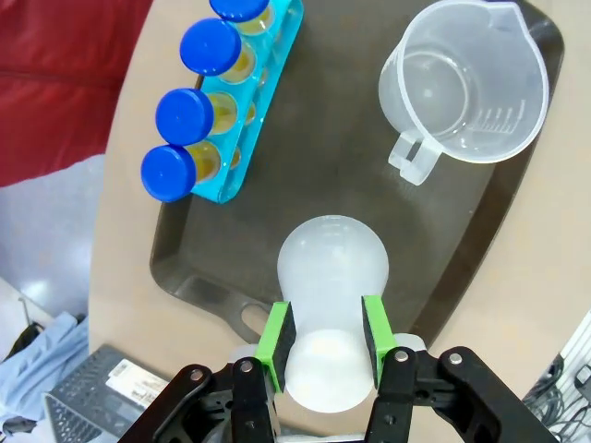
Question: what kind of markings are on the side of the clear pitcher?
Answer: it has a row of short raised measuring lines.

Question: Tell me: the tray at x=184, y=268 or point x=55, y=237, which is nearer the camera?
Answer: The tray at x=184, y=268 sits closer.

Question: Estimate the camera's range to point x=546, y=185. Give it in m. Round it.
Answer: 0.27 metres from the camera.

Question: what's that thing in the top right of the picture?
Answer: it's a clear plastic measuring jug with a handle and a spout.

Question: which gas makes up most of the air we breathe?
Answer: nitrogen

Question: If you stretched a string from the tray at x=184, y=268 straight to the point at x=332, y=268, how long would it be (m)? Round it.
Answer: ~0.20 metres

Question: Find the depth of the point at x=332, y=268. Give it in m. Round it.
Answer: 0.19 metres, roughly.

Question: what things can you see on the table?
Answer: metal tray, plastic jug, capped vials in a rack, whitish container

